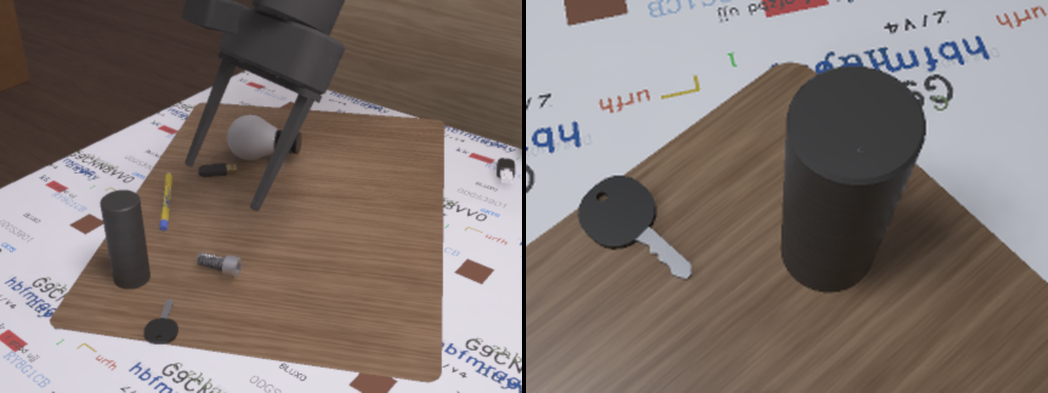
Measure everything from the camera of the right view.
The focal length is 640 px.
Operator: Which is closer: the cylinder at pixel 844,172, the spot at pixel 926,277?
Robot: the cylinder at pixel 844,172
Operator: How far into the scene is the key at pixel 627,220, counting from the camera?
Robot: 0.228 m
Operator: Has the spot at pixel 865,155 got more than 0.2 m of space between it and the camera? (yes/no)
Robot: no
